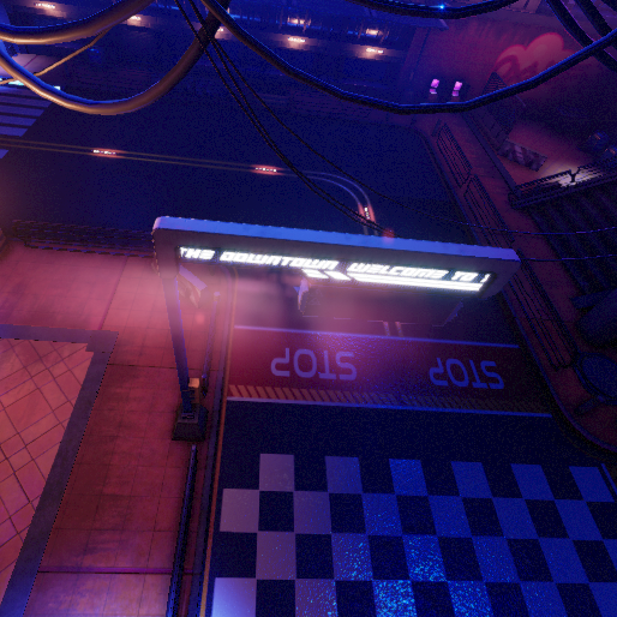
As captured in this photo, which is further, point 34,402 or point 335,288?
point 34,402

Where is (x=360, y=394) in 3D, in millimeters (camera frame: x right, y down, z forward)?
(1595, 2656, 12441)

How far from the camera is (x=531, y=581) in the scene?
10243 mm

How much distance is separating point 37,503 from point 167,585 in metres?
3.59

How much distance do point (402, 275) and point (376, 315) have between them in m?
0.97

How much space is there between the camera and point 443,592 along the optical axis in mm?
9730

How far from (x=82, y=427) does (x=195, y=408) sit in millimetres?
3115

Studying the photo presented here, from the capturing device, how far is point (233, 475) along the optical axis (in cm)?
1030

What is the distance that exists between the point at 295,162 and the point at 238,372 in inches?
501

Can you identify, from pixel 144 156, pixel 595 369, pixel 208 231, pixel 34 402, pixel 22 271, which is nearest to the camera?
pixel 208 231

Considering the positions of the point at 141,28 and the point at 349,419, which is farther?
the point at 141,28

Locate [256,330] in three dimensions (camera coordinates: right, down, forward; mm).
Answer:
(-1828, 730, 13160)

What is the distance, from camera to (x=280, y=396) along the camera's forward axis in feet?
39.0

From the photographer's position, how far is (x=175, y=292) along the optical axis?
610 centimetres

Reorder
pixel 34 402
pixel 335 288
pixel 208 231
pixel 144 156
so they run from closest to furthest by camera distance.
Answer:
1. pixel 208 231
2. pixel 335 288
3. pixel 34 402
4. pixel 144 156

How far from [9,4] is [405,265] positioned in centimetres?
2973

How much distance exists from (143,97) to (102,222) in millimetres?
11251

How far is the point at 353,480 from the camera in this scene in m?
10.8

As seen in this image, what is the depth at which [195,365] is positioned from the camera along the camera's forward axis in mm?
11751

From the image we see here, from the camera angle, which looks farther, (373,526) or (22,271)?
(22,271)

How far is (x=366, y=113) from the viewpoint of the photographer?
2464cm

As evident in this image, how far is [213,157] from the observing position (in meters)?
19.1

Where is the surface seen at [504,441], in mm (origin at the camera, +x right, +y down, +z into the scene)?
(5878, 3959, 12395)
